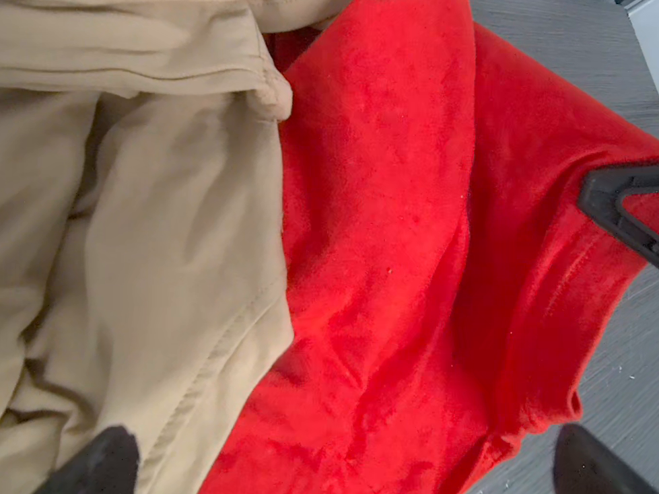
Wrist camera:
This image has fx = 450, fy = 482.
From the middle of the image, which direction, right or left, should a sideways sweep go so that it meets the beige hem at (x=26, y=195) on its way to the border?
Left
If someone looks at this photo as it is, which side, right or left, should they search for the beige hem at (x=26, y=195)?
Left
